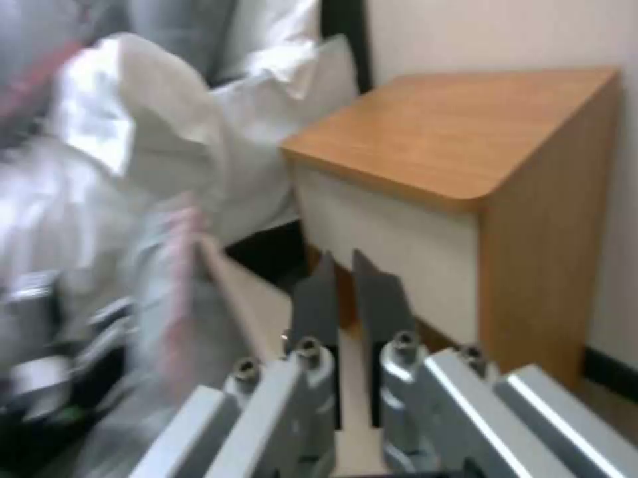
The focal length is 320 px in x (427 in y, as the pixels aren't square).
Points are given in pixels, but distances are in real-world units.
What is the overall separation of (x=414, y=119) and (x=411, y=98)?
0.328 ft

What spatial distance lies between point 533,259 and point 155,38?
664 mm

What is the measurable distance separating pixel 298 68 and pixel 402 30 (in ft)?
0.774

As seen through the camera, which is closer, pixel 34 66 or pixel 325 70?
pixel 34 66

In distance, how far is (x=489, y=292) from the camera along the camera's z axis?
13.26 inches

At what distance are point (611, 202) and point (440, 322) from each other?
13.20 inches

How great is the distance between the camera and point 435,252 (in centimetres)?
37.0

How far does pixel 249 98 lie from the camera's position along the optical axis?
0.621 meters

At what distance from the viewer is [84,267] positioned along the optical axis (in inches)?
18.20

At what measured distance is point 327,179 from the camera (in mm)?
503

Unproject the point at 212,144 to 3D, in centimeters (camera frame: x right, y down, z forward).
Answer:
(-16.2, -10.9, 48.9)

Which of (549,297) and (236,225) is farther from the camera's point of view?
(236,225)

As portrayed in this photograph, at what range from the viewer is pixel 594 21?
1.431ft

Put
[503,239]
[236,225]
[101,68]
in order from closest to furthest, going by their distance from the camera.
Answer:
[503,239], [101,68], [236,225]

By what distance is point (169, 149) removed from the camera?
48.3cm

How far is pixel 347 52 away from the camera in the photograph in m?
0.751

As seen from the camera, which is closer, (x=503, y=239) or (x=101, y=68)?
(x=503, y=239)

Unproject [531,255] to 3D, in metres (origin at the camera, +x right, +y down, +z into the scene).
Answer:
(0.250, 0.013, 0.377)

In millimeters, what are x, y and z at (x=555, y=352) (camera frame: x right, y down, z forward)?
(375, 135, 510)

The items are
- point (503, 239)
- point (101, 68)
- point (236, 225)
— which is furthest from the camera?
point (236, 225)

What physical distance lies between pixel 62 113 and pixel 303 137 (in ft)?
1.199

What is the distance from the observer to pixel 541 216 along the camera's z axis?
0.371 m

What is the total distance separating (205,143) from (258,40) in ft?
0.977
